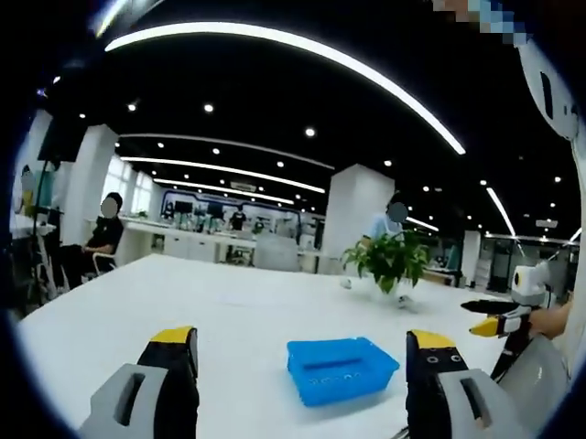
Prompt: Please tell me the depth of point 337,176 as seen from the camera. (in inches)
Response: Point 337,176 sits about 161.2 inches away.

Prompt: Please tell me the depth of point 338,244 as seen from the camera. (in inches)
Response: Point 338,244 sits about 139.2 inches away.

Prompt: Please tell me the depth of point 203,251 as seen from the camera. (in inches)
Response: Point 203,251 sits about 96.0 inches away.

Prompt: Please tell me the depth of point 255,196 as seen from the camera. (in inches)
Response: Point 255,196 sits about 203.3 inches away.

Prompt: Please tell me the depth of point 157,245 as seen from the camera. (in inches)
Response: Point 157,245 sits about 132.2 inches away.

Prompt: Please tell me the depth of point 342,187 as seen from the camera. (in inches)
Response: Point 342,187 sits about 148.9 inches away.

